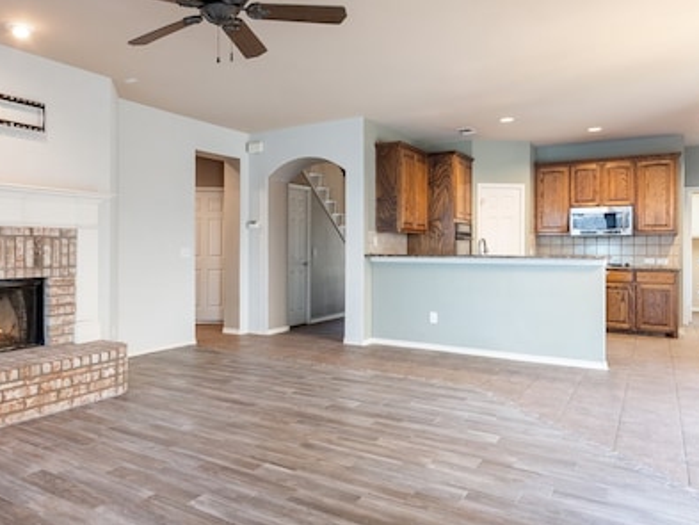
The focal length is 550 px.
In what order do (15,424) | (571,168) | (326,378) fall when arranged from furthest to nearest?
(571,168), (326,378), (15,424)

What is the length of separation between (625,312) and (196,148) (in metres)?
6.15

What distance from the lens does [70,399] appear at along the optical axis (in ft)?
12.6

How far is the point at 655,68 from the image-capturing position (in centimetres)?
503

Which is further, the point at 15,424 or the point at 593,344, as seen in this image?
the point at 593,344

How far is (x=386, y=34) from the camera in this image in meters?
3.97

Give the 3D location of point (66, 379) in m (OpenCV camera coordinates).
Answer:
(-2.09, 0.87, 3.83)

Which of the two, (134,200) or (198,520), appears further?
(134,200)

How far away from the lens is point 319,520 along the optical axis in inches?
97.1

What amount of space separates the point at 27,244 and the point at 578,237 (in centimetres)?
773

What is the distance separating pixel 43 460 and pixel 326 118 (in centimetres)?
482

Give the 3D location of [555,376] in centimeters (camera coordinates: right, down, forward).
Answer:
(183, 102, 539)

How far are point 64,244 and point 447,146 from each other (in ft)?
19.5

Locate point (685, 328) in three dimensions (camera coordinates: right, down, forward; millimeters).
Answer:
(4832, 935, 8918)

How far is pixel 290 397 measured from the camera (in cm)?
435

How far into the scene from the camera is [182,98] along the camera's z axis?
5.38 m

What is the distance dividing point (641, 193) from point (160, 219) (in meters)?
6.56

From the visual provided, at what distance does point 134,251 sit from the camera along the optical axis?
560cm

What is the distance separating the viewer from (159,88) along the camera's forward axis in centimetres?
499

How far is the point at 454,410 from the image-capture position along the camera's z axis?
4.21 m

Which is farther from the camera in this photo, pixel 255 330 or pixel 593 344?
pixel 255 330

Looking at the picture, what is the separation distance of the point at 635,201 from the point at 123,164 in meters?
6.92

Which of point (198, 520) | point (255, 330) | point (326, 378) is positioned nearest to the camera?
point (198, 520)
